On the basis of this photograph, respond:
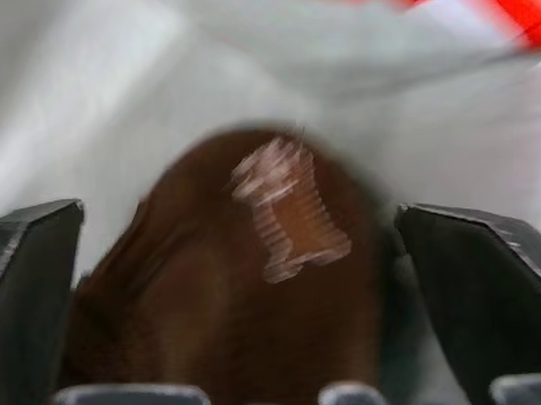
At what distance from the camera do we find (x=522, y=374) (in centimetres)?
7.4

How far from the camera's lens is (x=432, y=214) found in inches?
3.77

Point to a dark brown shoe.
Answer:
(237, 273)

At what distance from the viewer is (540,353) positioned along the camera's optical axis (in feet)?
0.231

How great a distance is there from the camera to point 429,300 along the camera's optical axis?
0.100 m

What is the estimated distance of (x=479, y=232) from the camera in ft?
0.267

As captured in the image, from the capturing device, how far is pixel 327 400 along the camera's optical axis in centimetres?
6.2

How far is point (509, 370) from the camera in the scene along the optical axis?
0.076 metres

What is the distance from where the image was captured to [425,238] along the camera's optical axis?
9.9 cm

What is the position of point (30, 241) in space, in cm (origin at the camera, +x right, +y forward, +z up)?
(-3.3, 7.0, -0.5)

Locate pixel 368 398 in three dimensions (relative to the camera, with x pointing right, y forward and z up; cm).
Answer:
(1.1, 6.3, -2.2)
